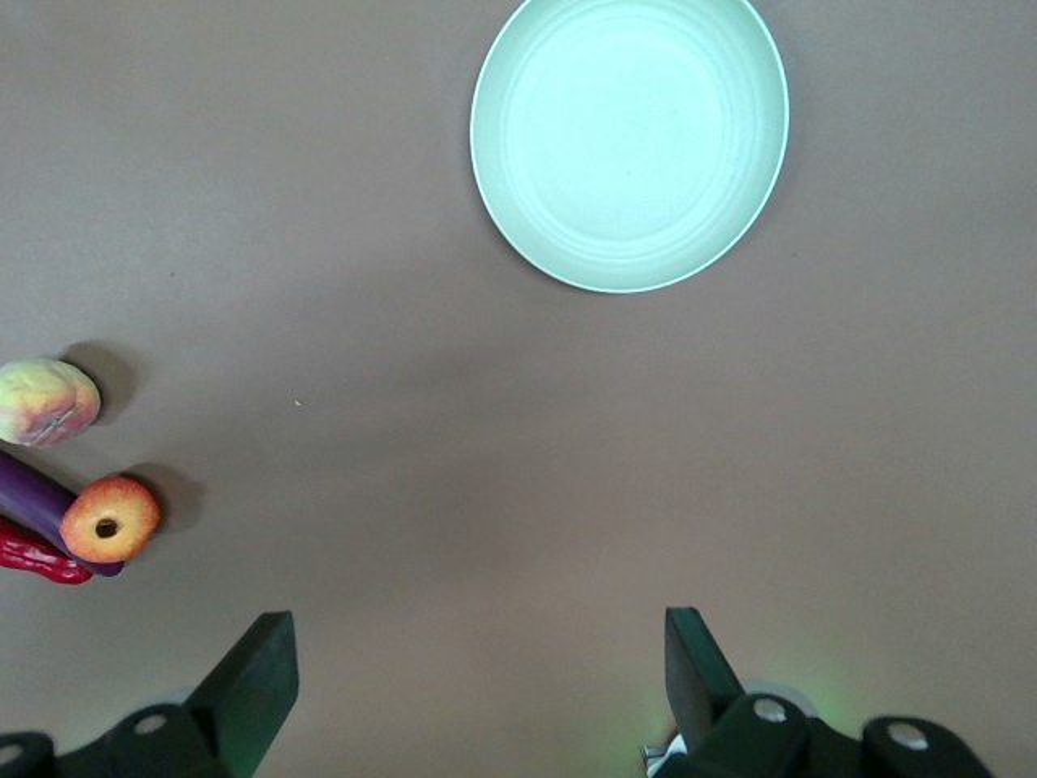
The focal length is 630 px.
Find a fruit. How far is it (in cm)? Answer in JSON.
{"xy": [109, 522], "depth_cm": 54.6}
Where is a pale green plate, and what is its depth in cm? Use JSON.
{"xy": [632, 117], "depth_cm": 45.8}
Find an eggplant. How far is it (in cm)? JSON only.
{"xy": [34, 501], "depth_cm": 57.3}
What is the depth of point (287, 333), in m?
0.538
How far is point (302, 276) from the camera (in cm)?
52.0
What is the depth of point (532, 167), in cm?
47.1
